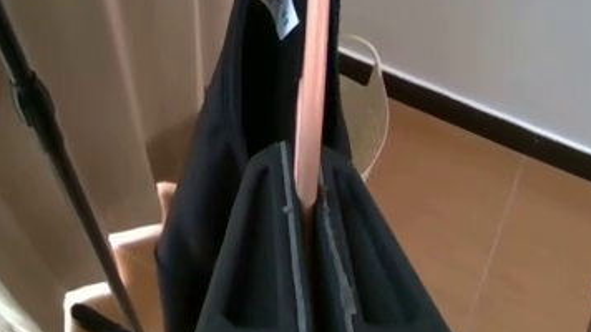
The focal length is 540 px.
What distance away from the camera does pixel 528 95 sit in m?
1.451

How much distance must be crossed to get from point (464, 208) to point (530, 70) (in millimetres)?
388

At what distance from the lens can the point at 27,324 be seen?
979 mm

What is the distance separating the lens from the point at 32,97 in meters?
0.484

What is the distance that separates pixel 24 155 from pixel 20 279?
24.8cm

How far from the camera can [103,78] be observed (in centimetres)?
89.7

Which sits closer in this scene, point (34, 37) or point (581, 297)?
point (34, 37)

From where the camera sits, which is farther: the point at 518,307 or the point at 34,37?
the point at 518,307

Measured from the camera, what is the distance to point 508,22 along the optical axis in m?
1.339

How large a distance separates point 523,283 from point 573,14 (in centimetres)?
63.8

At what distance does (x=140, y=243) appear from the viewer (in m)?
1.278

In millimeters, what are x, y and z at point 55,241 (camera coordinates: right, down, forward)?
(-470, 147, 1006)

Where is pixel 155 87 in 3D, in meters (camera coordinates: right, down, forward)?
(-0.286, -0.159, 1.071)

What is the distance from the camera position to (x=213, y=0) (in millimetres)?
1053

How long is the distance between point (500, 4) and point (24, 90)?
116.4 cm

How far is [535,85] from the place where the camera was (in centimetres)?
142.2

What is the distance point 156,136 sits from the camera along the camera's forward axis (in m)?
1.173

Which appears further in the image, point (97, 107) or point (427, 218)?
point (427, 218)

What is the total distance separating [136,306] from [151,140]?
38.4 centimetres

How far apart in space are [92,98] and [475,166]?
107.9 cm

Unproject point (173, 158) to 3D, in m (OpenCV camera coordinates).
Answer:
(-0.297, -0.017, 1.275)
